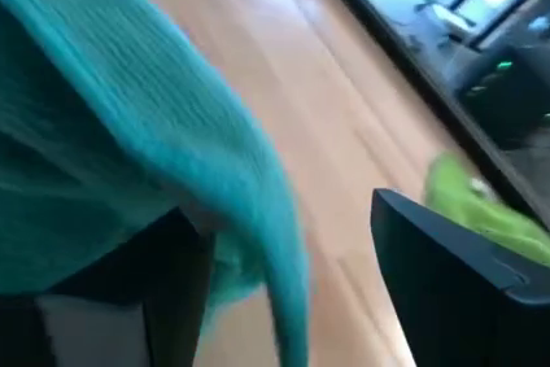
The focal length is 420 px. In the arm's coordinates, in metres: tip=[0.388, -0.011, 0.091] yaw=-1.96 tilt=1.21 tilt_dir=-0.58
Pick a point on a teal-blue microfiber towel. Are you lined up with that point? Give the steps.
Teal-blue microfiber towel: at (13, 60)
Going straight down, the gripper lands at: (169, 339)
Gap right in the image ≈ -0.069 m
Gap up in the image ≈ -0.002 m
Image right, in the arm's axes = (cos(yaw), sin(yaw)) = (cos(-1.96), sin(-1.96)) = (-0.379, -0.925)
Image up, in the arm's axes = (-sin(yaw), cos(yaw)) = (0.925, -0.379)
Move = gap right × image right + gap up × image up = -0.069 × (-0.379, -0.925) + (-0.002) × (0.925, -0.379) = (0.024, 0.065) m
Goal = tip + move = (0.388, -0.011) + (0.024, 0.065) = (0.412, 0.054) m
Length of the move = √(0.024² + 0.065²) = 0.069 m
Lined up (within 0.02 m)? 0.069 ≥ 0.02, so no
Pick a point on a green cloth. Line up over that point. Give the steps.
Green cloth: at (454, 200)
Going straight down, the gripper lands at: (169, 339)
Gap right in the image ≈ 0.215 m
Gap up in the image ≈ 0.144 m
Image right, in the arm's axes = (cos(yaw), sin(yaw)) = (cos(-1.96), sin(-1.96)) = (-0.379, -0.925)
Image up, in the arm's axes = (-sin(yaw), cos(yaw)) = (0.925, -0.379)
Move = gap right × image right + gap up × image up = 0.215 × (-0.379, -0.925) + 0.144 × (0.925, -0.379) = (0.052, -0.253) m
Goal = tip + move = (0.388, -0.011) + (0.052, -0.253) = (0.440, -0.264) m
Length of the move = √(0.052² + (-0.253)²) = 0.258 m
Lined up before the move (within 0.02 m)? 0.258 ≥ 0.02, so no
